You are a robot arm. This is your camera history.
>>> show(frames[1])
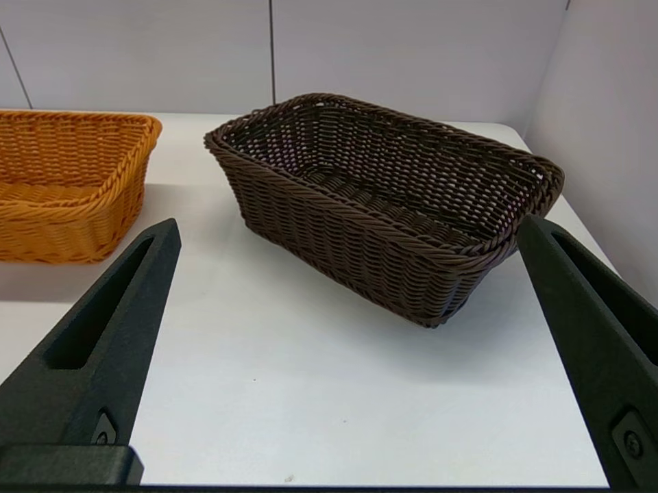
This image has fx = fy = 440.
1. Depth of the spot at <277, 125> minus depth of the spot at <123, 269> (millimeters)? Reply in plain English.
The spot at <277, 125> is more remote from the camera than the spot at <123, 269> by 373 millimeters.
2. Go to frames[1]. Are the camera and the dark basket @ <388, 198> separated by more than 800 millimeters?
No
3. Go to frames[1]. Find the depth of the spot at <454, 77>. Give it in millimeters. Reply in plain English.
Looking through the camera, the spot at <454, 77> is about 634 millimeters away.
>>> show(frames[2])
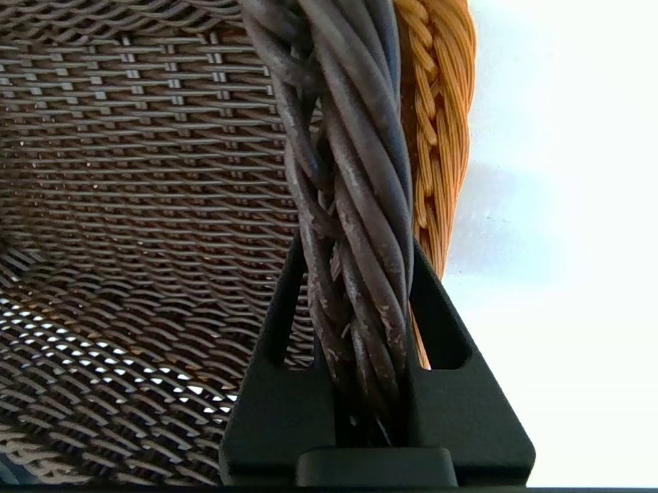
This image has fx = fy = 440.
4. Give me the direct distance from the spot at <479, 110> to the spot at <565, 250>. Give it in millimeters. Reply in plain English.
The direct distance between the spot at <479, 110> and the spot at <565, 250> works out to 90 millimeters.
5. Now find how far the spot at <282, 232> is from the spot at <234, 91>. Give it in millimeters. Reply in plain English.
The direct distance between the spot at <234, 91> and the spot at <282, 232> works out to 76 millimeters.
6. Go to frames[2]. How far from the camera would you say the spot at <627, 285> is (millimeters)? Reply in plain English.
Along the camera's viewing axis, the spot at <627, 285> is 246 millimeters out.
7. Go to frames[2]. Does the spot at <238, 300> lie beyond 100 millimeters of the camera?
Yes
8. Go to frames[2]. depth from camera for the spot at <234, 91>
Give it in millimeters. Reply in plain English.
The camera's distance to the spot at <234, 91> comes out to 218 millimeters.
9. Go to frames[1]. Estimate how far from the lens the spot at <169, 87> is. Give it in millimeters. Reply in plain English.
From where the picture was taken, the spot at <169, 87> is about 654 millimeters away.
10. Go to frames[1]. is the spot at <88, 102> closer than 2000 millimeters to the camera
Yes
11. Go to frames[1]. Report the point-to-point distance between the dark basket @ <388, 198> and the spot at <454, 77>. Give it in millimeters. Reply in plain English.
A string stretched from the dark basket @ <388, 198> to the spot at <454, 77> would measure 259 millimeters.
